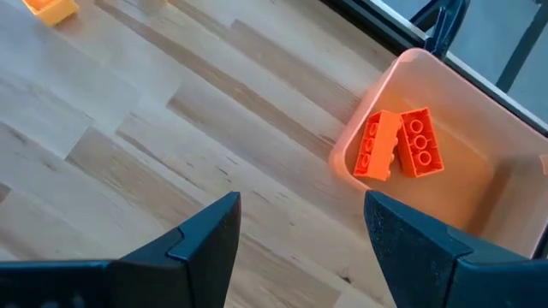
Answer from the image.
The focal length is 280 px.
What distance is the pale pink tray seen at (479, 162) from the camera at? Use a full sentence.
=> The estimated depth of the pale pink tray seen at (479, 162) from the camera is 30.6 centimeters.
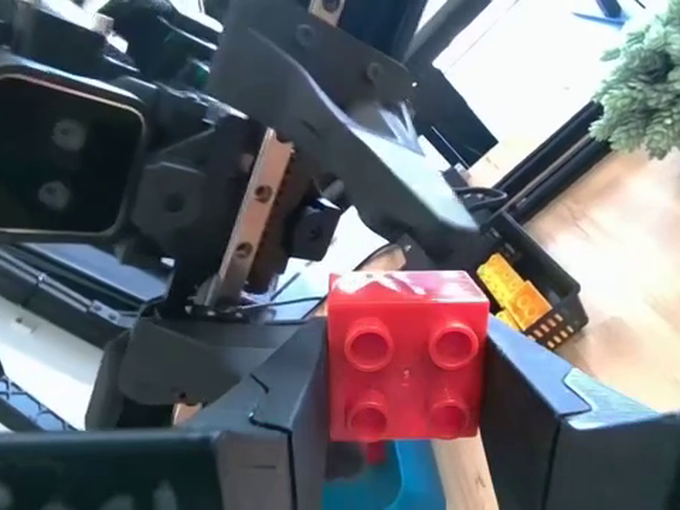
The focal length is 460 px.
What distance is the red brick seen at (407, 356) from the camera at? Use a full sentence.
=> The estimated depth of the red brick seen at (407, 356) from the camera is 9.1 centimeters.
